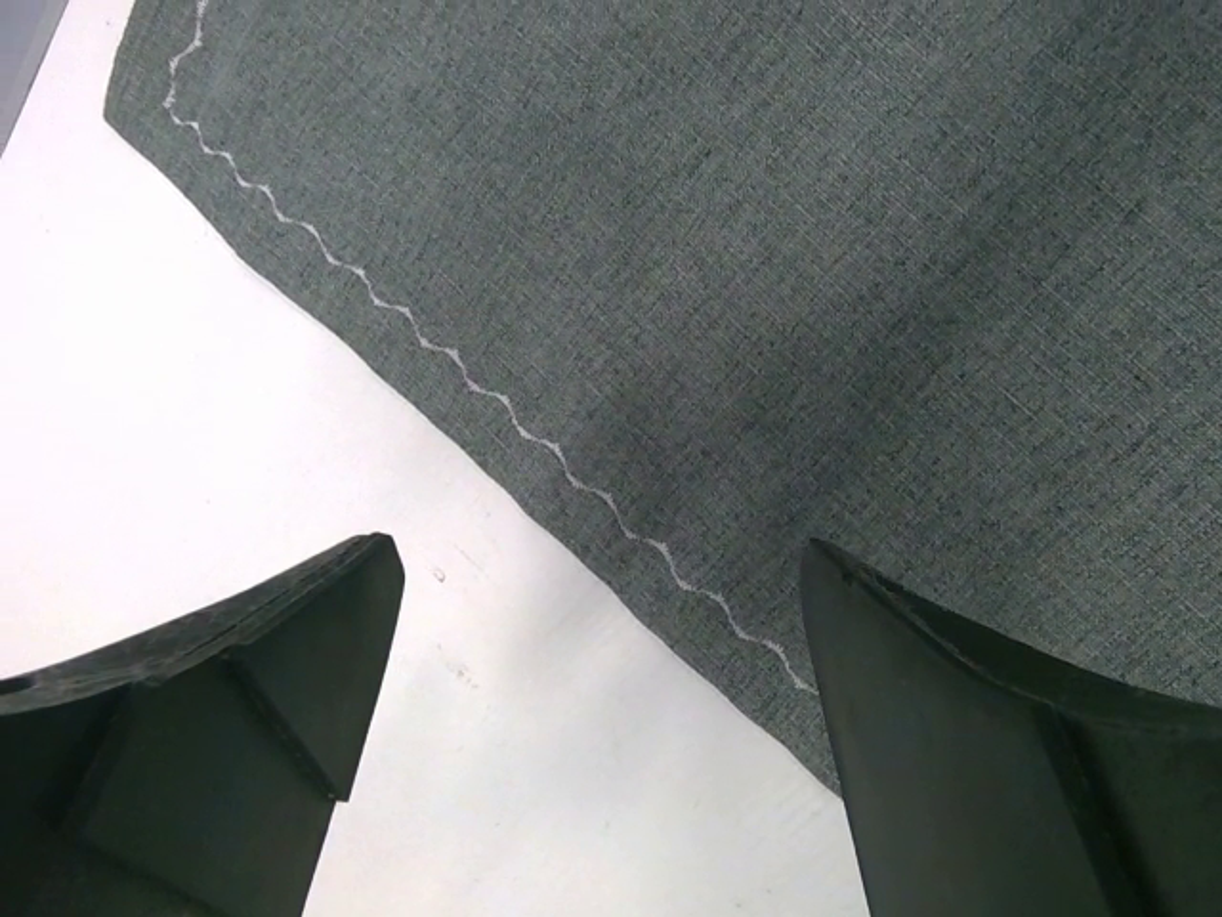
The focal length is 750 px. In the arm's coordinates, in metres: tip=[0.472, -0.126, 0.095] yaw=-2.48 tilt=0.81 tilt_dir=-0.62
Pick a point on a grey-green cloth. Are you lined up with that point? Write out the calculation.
Grey-green cloth: at (745, 277)
Spot straight below the gripper: (675, 492)
Offset right in the image: about 0.020 m
Offset up in the image: about 0.063 m
Image right, in the arm's axes = (cos(yaw), sin(yaw)) = (cos(-2.48), sin(-2.48)) = (-0.789, -0.614)
Image up, in the arm's axes = (-sin(yaw), cos(yaw)) = (0.614, -0.789)
Move = offset right * image right + offset up * image up = 0.020 * (-0.789, -0.614) + 0.063 * (0.614, -0.789) = (0.023, -0.062) m
Target = tip + move = (0.472, -0.126) + (0.023, -0.062) = (0.495, -0.188) m
Length of the move = sqrt(0.023^2 + (-0.062)^2) = 0.066 m
Lined up (within 0.02 m)? 0.066 >= 0.02, so no
